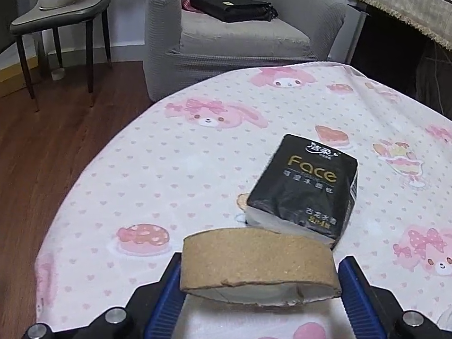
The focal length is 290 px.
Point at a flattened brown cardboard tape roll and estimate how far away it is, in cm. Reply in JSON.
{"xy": [257, 262], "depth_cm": 10.0}
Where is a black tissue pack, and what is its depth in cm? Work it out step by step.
Pixel: (306, 186)
Opposite edges: (259, 176), (354, 205)
Size in pixels = √((354 − 259)² + (205 − 176)²) = 99 px
Real size ≈ 6.0 cm
Distance = focal length × real size ÷ size in pixels = 290 × 6.0 ÷ 99 = 17.6 cm
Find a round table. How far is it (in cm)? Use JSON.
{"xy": [190, 175], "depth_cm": 18.3}
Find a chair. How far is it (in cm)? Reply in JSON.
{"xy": [69, 9], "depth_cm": 77.6}
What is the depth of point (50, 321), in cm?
10.3
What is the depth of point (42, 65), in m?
1.169
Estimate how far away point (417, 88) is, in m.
1.487
